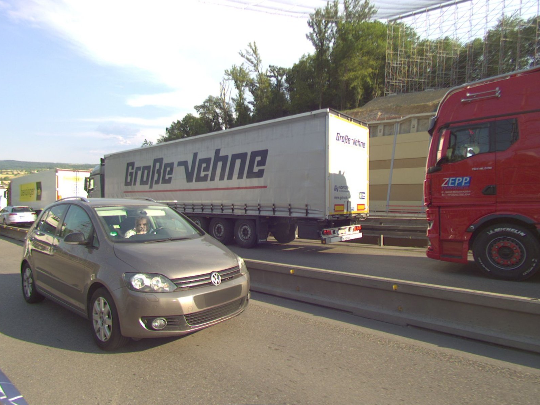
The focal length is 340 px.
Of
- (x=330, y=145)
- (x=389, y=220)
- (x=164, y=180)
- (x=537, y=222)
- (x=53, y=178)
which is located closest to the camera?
(x=537, y=222)

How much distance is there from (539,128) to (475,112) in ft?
3.46

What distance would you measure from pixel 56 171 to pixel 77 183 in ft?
5.06

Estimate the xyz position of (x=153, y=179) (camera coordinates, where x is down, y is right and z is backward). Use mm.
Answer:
(-996, -5068, -14484)

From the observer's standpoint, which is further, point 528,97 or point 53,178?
point 53,178

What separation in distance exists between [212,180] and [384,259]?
6.34 metres

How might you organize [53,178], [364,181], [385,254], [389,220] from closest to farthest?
1. [385,254]
2. [364,181]
3. [389,220]
4. [53,178]

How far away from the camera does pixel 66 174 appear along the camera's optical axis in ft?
75.6

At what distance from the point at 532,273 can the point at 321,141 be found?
5.26m

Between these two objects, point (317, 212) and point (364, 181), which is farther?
point (364, 181)

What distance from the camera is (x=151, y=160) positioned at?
48.1 feet

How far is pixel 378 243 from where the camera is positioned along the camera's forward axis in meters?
12.5

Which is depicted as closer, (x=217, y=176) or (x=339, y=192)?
(x=339, y=192)

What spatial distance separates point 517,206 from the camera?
6283 millimetres

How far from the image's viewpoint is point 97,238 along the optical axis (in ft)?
18.4

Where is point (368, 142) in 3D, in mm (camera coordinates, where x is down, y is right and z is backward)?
(-1874, 3157, -10927)

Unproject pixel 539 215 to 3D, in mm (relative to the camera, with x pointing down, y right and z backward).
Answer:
(219, 4710, -6112)

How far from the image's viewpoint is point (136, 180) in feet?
50.6

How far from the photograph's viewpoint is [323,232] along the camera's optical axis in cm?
950

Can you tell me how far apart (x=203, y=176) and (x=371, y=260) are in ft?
21.7

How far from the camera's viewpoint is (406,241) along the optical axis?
11912mm

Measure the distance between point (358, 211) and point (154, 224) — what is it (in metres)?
6.65

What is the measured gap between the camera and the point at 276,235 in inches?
498
